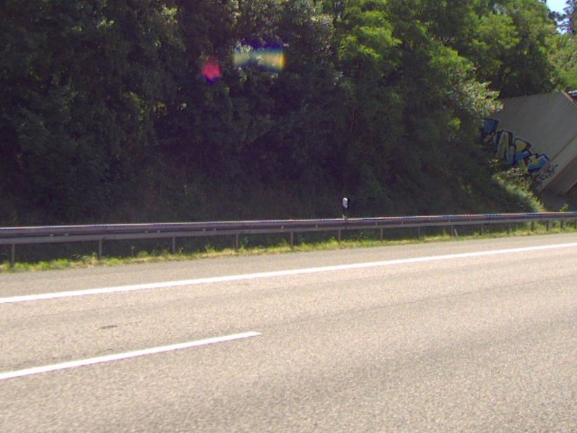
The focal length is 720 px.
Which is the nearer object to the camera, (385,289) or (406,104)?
(385,289)

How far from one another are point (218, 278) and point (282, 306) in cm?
277

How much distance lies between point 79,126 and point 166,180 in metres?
3.83

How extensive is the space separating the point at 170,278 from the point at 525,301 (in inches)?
215

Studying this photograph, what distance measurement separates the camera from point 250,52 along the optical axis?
900 inches

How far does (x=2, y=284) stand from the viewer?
35.8 feet

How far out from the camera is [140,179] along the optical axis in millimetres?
19860

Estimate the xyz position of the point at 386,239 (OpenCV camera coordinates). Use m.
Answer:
(2.88, 0.66, 21.82)

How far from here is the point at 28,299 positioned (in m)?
9.43

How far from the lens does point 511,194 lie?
3717cm

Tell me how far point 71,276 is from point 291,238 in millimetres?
10973

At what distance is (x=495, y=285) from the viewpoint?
464 inches

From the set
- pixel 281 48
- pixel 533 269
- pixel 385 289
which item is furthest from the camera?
pixel 281 48

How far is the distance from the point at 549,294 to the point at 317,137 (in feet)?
51.3

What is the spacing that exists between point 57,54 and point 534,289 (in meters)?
12.8

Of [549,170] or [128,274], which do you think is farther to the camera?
[549,170]

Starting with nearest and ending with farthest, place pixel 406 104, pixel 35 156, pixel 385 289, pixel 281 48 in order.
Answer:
pixel 385 289 → pixel 35 156 → pixel 281 48 → pixel 406 104

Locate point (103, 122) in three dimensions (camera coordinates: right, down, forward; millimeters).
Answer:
(-5031, -2454, 19017)

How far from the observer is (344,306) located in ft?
31.2

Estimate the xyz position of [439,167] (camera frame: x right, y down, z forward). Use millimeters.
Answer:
(7322, -2360, 36195)

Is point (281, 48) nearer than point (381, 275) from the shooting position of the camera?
No

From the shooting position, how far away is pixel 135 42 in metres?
20.7

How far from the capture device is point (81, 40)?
63.2ft
